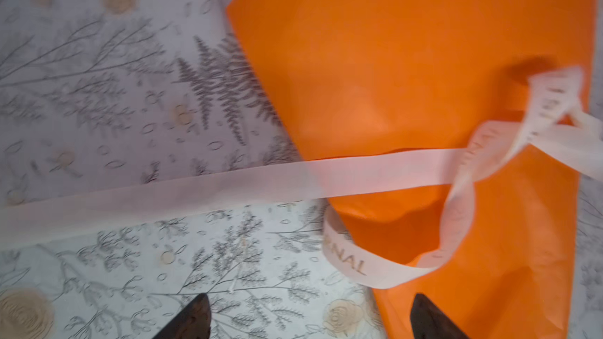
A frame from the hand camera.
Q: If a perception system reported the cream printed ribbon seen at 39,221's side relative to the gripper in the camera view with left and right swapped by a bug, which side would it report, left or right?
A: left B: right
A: B
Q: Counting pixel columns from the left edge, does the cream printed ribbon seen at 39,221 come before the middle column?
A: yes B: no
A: A
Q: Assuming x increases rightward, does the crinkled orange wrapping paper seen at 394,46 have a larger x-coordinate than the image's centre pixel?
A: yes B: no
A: A
